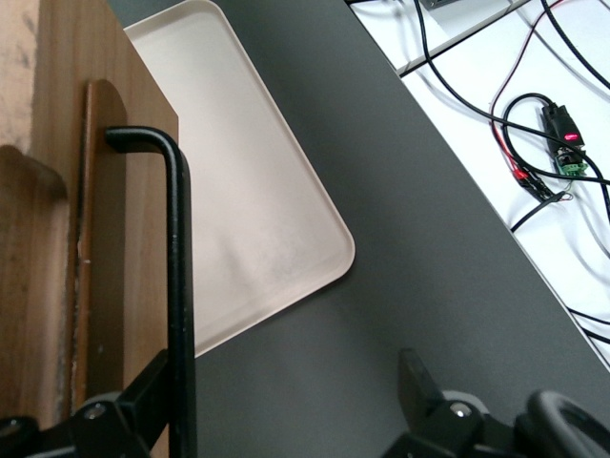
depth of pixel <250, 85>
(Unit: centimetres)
42.8 cm
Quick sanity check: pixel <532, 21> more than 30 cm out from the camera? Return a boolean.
true
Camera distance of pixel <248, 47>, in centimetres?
43.6 cm
